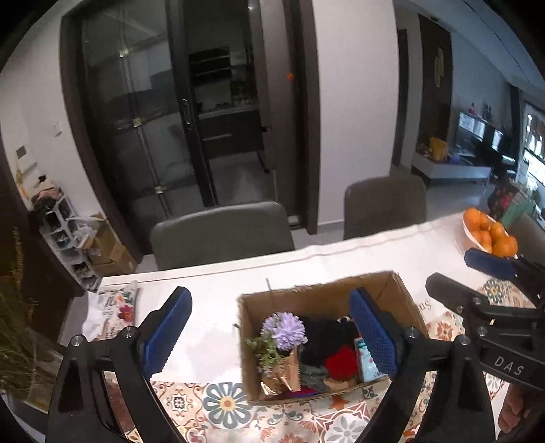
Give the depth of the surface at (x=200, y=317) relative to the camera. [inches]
approximately 16.0 inches

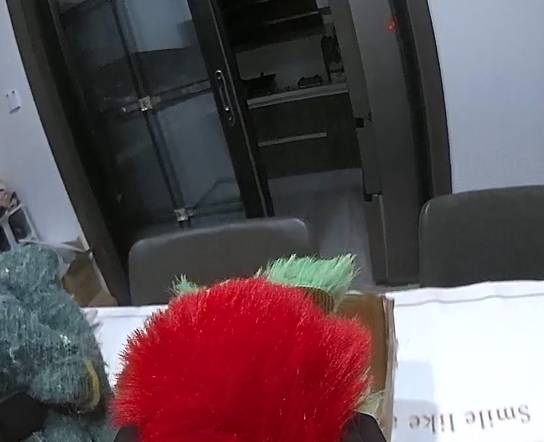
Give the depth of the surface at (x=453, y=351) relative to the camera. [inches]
approximately 18.1 inches

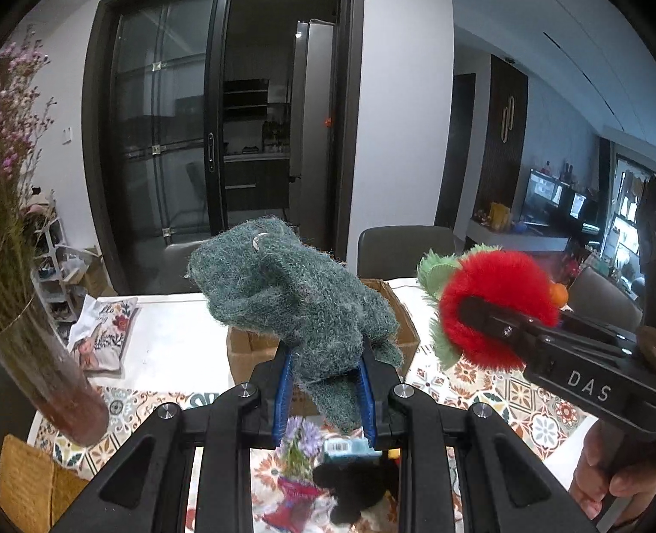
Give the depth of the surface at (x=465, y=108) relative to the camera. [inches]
approximately 91.5 inches

